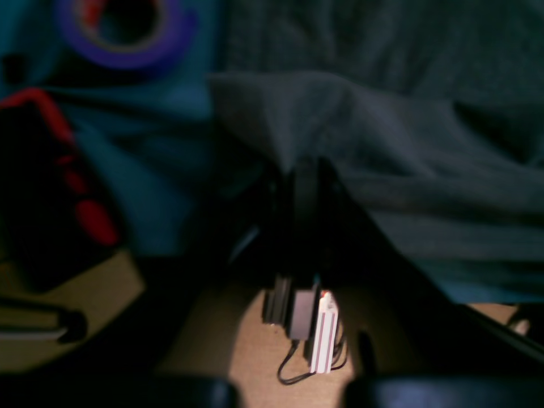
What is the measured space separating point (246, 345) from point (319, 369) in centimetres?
22.8

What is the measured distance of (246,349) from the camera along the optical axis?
93.8 cm

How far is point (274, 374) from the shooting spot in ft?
3.10

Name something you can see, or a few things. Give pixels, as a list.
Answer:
- shirt (497, 141)

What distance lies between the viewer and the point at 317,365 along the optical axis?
903 millimetres

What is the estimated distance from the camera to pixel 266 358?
0.94m

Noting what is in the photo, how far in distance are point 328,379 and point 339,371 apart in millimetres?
43

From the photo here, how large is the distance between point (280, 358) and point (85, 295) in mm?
588

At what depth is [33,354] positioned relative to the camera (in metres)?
0.89

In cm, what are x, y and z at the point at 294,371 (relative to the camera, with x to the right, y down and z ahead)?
(7.1, 52.2, 94.8)

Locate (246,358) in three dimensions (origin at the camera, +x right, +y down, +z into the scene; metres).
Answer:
(-0.074, 0.469, 0.938)

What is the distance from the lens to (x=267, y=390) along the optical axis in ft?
3.10

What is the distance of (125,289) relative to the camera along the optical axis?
35.45 inches

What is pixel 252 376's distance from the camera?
941 mm
